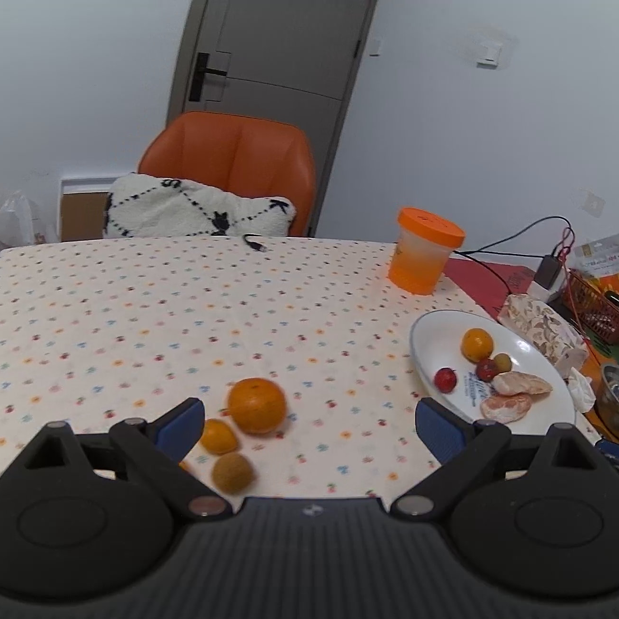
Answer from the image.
Q: If you cropped inward from the right edge of this photo, which would be cut off first, the orange-lidded cup or the orange at pixel column 255, row 400?
A: the orange-lidded cup
Q: Would it be false to say the orange at pixel column 255, row 400 is to the right of the orange-lidded cup from the camera's view?
A: yes
Q: Which fits the blank to make this false, farther from or closer to: 'the orange at pixel column 255, row 400 is ___ the camera than the orange-lidded cup'?
A: farther from
Q: If two balls were rolled at equal speed straight from the camera, one to the orange-lidded cup and one to the orange at pixel column 255, row 400, which object would be hit first, the orange at pixel column 255, row 400 or the orange-lidded cup?
A: the orange
